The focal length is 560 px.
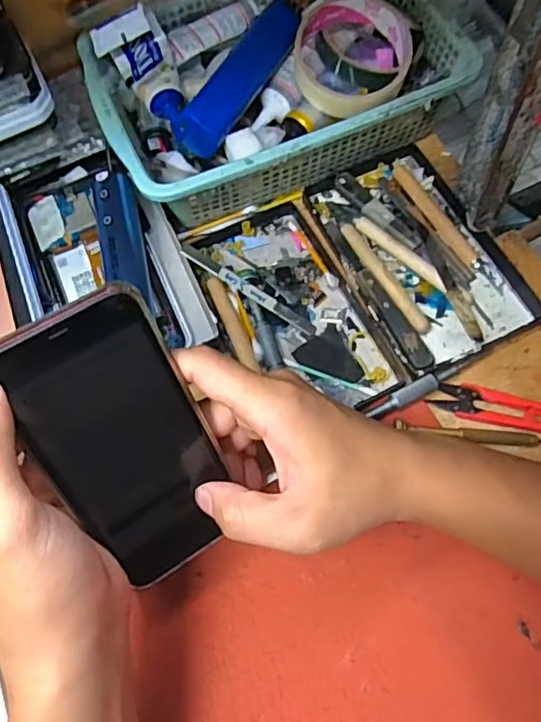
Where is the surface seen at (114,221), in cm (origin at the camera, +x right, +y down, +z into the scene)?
(-10.7, -9.6, 38.3)

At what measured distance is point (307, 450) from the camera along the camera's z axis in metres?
0.265

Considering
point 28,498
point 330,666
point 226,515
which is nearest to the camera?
point 28,498

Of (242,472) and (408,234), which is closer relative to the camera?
(242,472)

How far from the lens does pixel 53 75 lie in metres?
0.462

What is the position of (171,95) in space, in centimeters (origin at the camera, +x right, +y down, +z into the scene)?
(-7.5, -20.2, 42.4)

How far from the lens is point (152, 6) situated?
44.9 cm

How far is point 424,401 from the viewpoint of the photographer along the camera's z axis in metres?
0.382

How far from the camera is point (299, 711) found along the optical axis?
31.2cm

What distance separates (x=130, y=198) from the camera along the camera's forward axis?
399 millimetres

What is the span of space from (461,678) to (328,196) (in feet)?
1.125

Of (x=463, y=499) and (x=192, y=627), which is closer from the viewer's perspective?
(x=463, y=499)

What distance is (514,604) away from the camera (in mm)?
322

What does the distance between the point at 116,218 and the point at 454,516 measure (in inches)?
11.19

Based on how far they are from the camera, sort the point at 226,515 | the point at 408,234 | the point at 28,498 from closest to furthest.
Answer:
the point at 28,498, the point at 226,515, the point at 408,234

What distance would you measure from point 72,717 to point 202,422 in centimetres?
13.5

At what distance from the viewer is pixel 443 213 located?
425 millimetres

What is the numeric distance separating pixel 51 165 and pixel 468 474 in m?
0.377

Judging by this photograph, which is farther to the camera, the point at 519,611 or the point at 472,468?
the point at 519,611

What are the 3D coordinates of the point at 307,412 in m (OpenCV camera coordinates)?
(0.018, 0.025, 0.272)

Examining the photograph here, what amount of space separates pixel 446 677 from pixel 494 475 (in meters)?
0.120

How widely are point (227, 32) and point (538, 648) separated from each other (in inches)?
18.91

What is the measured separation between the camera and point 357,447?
10.85 inches
